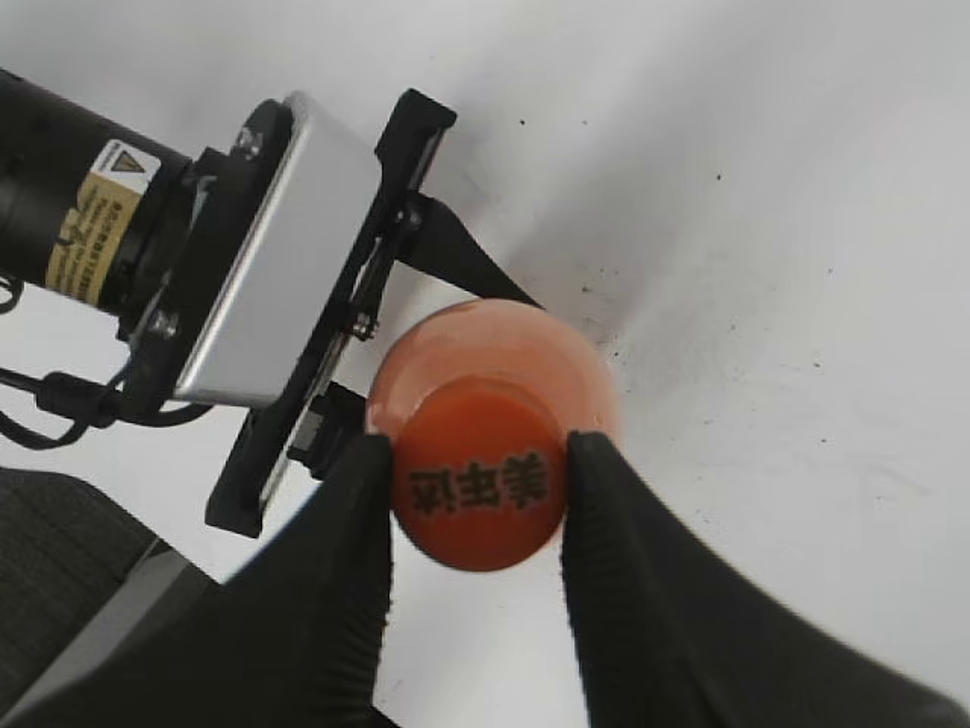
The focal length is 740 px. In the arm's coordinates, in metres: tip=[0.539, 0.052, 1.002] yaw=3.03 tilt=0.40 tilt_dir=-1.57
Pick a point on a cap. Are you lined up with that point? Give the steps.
Cap: pixel (481, 492)
Where the gripper would land: (481, 491)
Offset right in the image ~ 0.000 m
Offset up in the image ~ 0.001 m
Image right, in the arm's axes = (cos(yaw), sin(yaw)) = (cos(3.03), sin(3.03)) = (-0.994, 0.111)
Image up, in the arm's axes = (-sin(yaw), cos(yaw)) = (-0.111, -0.994)
Move = offset right * image right + offset up * image up = 0.000 * (-0.994, 0.111) + 0.001 * (-0.111, -0.994) = (0.000, -0.001) m
New position = tip + move = (0.539, 0.052) + (0.000, -0.001) = (0.539, 0.051) m
Length of the move = sqrt(0.000**2 + (-0.001)**2) = 0.001 m
Lined up (within 0.02 m)? 0.001 < 0.02, so yes
